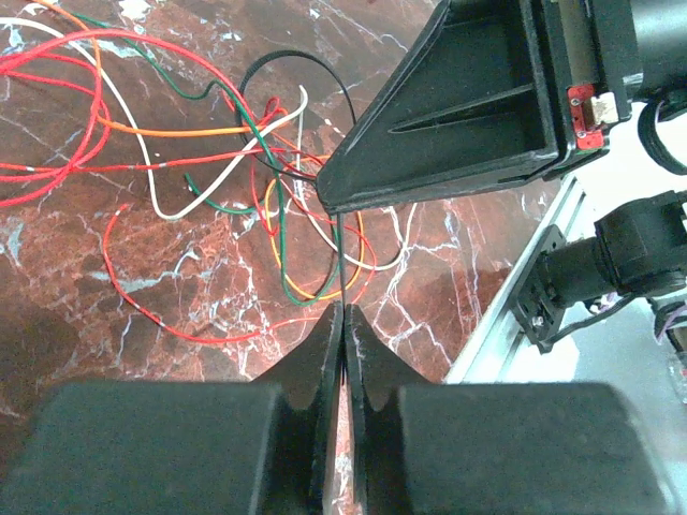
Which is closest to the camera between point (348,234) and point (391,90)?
Weighing point (348,234) against point (391,90) for camera distance, the nearer is point (391,90).
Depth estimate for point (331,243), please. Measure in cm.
Looking through the camera, point (331,243) is about 28.8 cm away.
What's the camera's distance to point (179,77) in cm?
The camera is separated from point (179,77) by 25.5 cm.
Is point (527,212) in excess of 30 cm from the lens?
yep
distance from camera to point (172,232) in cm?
Along the camera's viewing axis, point (172,232) is 21.9 cm out.
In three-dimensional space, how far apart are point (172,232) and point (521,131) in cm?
distance from point (172,232) to point (521,131) is roughly 17.1 cm
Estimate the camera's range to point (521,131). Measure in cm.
From where the picture was taken, point (521,131) is about 13.8 cm away.
